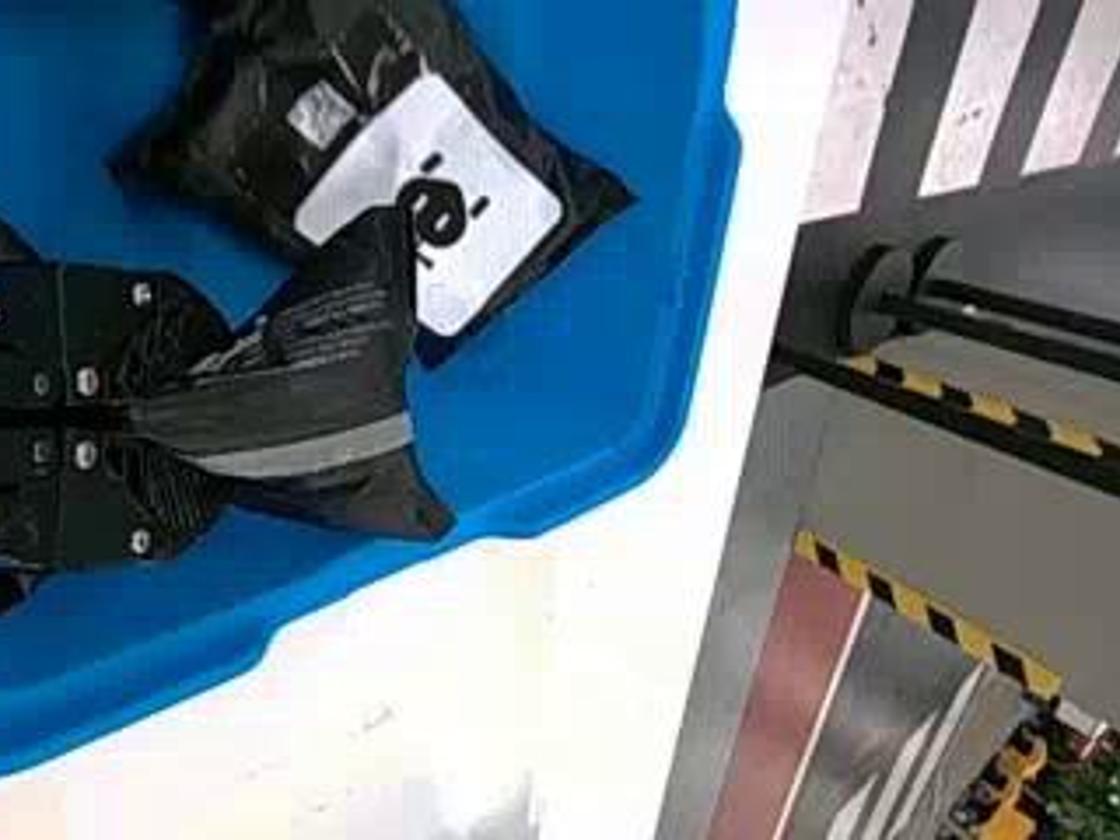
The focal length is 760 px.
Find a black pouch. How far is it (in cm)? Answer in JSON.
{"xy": [344, 113], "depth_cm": 18.9}
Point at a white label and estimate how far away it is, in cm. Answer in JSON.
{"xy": [425, 159], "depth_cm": 20.5}
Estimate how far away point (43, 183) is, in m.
0.185
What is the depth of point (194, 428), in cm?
13.0
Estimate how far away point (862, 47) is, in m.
1.705
